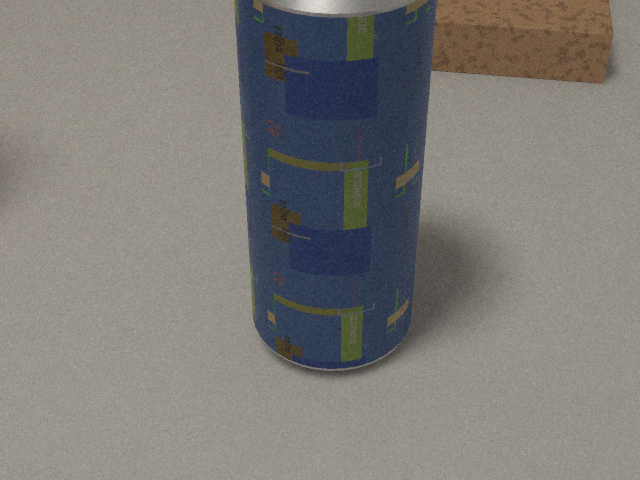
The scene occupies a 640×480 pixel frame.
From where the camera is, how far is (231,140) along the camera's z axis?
0.431 metres

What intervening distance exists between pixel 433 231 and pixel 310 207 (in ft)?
0.361

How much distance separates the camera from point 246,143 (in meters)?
0.293

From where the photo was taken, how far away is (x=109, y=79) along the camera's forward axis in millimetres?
467

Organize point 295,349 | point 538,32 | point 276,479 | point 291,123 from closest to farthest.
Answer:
point 291,123 < point 276,479 < point 295,349 < point 538,32

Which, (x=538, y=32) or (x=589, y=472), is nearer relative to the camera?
(x=589, y=472)

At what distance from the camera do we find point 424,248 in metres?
0.381

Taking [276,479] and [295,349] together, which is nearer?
[276,479]

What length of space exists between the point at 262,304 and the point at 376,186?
0.064 m

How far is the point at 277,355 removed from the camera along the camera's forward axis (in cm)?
34.1

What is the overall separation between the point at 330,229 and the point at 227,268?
0.293 ft

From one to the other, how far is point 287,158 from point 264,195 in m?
0.019

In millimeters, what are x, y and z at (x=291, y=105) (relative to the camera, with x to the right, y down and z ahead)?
(-7, -34, 268)

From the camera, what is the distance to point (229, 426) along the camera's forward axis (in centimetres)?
31.9

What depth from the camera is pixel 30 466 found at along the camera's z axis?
30.7 centimetres

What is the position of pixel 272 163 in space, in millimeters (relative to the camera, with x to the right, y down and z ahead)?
(-13, -21, 284)

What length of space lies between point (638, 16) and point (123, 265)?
0.949 ft

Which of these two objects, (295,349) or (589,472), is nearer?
(589,472)

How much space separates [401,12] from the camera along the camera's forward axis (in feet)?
0.830

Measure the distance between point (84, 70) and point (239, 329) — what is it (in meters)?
0.181

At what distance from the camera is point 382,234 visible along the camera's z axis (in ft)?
0.978

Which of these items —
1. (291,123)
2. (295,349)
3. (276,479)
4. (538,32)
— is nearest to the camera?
(291,123)

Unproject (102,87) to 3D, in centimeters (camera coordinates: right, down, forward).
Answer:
(-9.6, -6.8, 46.2)
